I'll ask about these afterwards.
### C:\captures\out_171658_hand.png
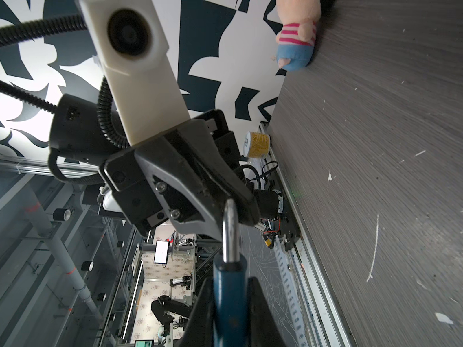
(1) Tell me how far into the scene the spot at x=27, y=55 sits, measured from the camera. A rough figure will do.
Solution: Depth: 50 centimetres.
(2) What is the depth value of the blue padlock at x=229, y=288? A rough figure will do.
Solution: Roughly 7 centimetres.
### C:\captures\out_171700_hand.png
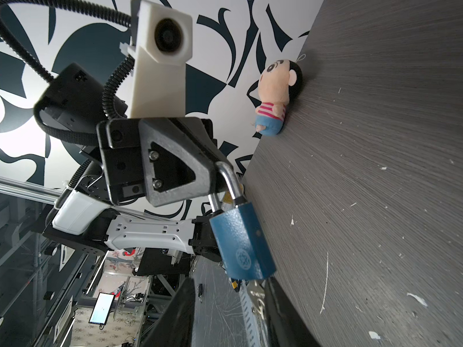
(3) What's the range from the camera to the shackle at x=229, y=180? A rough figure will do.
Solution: It's 11 centimetres away.
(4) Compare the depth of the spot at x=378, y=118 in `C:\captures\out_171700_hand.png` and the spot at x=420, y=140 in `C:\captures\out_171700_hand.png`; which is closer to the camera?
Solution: I'd say the spot at x=420, y=140 in `C:\captures\out_171700_hand.png`.
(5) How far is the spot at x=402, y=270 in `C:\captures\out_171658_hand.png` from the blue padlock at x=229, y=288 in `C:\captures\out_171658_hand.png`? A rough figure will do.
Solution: 23 centimetres
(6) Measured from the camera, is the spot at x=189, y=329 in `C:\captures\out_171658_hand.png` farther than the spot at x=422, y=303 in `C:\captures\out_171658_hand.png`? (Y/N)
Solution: N
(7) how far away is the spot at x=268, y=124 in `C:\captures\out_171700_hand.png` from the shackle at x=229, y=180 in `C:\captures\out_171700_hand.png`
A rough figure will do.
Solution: About 42 centimetres.
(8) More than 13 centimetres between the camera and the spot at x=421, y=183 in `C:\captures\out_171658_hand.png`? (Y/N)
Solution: Y
